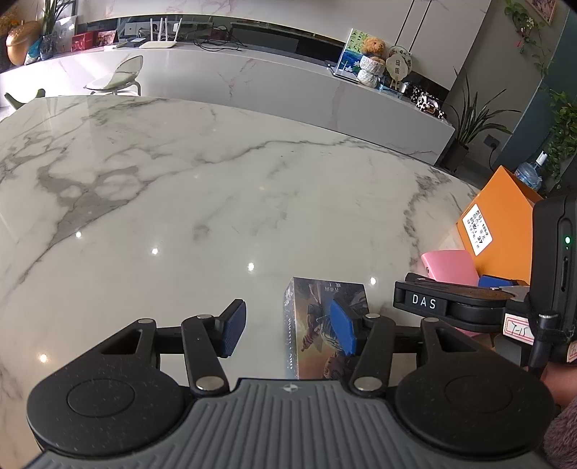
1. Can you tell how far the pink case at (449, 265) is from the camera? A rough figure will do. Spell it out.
twenty-five centimetres
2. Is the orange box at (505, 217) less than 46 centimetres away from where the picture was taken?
yep
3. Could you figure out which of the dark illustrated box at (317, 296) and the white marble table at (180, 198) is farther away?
the white marble table
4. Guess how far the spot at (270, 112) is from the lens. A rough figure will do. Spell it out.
one hundred thirty-three centimetres
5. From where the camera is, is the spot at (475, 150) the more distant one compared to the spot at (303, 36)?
yep
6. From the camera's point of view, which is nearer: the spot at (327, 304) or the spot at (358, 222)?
the spot at (327, 304)
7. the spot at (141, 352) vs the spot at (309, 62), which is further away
the spot at (309, 62)
